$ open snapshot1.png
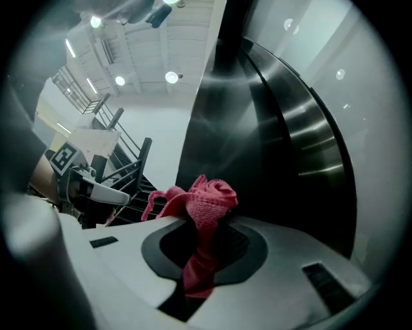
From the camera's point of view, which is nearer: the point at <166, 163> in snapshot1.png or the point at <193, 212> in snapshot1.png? The point at <193, 212> in snapshot1.png
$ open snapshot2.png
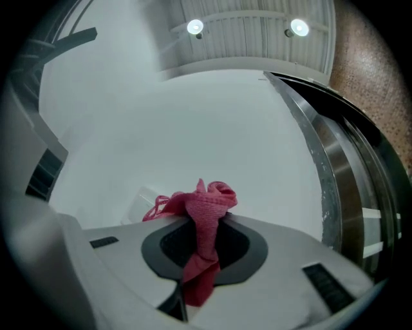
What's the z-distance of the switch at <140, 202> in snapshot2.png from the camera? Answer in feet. 0.4 ft
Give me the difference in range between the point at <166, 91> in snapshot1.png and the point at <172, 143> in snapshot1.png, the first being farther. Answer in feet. 2.0 ft
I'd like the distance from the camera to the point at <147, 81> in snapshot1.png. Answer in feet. 11.3 ft
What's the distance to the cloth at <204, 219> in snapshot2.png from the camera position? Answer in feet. 0.3 ft
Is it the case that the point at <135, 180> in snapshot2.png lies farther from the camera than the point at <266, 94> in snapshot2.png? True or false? False
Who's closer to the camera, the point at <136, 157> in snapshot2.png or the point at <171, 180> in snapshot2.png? The point at <171, 180> in snapshot2.png
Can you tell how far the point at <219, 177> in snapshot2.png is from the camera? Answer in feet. 0.5 ft
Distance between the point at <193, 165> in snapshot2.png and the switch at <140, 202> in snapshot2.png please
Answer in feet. 0.4 ft
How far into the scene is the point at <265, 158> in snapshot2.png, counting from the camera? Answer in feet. 0.5 ft
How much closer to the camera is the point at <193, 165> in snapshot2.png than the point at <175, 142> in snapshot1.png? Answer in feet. 10.8 ft
